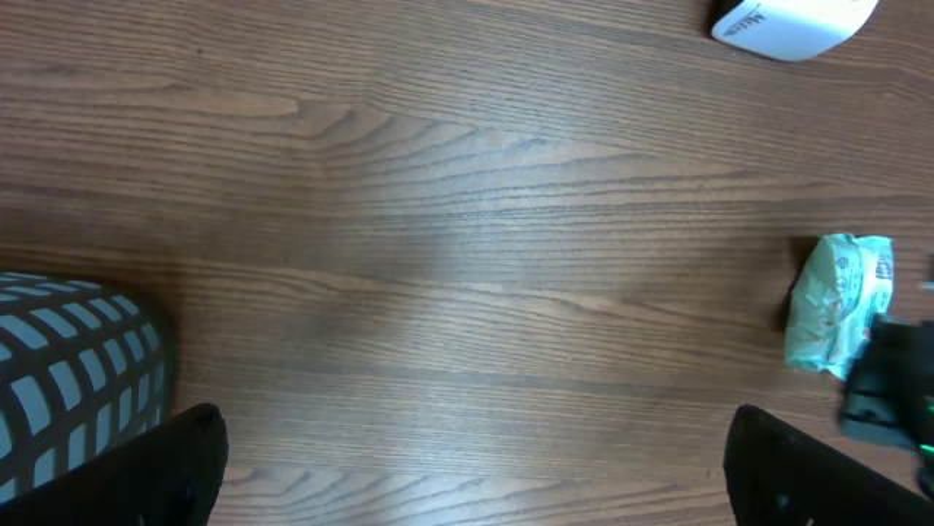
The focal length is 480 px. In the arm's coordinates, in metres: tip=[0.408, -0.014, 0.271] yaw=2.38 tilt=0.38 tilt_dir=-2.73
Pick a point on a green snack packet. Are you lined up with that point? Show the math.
Green snack packet: pixel (841, 292)
Going straight down, the gripper lands at: (413, 269)
Offset right in the picture ≈ 0.324 m
Offset up in the picture ≈ -0.013 m
Picture right, in the arm's axes = (cos(yaw), sin(yaw)) = (cos(2.38), sin(2.38)) = (-0.724, 0.690)
Picture up, in the arm's axes = (-sin(yaw), cos(yaw)) = (-0.690, -0.724)
Move = offset right × picture right + offset up × picture up = 0.324 × (-0.724, 0.690) + (-0.013) × (-0.690, -0.724) = (-0.226, 0.233) m
Target = tip + move = (0.408, -0.014) + (-0.226, 0.233) = (0.182, 0.219) m
Distance to move = √((-0.226)² + 0.233²) = 0.325 m
Lined up (within 0.02 m)? 0.325 ≥ 0.02, so no
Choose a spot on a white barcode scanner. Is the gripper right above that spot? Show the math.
White barcode scanner: pixel (785, 29)
Going straight down, the gripper lands at: (413, 269)
Offset right in the picture ≈ 0.267 m
Offset up in the picture ≈ 0.180 m
Picture right, in the arm's axes = (cos(yaw), sin(yaw)) = (cos(2.38), sin(2.38)) = (-0.724, 0.690)
Picture up, in the arm's axes = (-sin(yaw), cos(yaw)) = (-0.690, -0.724)
Move = offset right × picture right + offset up × picture up = 0.267 × (-0.724, 0.690) + 0.180 × (-0.690, -0.724) = (-0.318, 0.054) m
Target = tip + move = (0.408, -0.014) + (-0.318, 0.054) = (0.090, 0.040) m
Distance to move = √((-0.318)² + 0.054²) = 0.323 m
Lined up (within 0.02 m)? 0.323 ≥ 0.02, so no
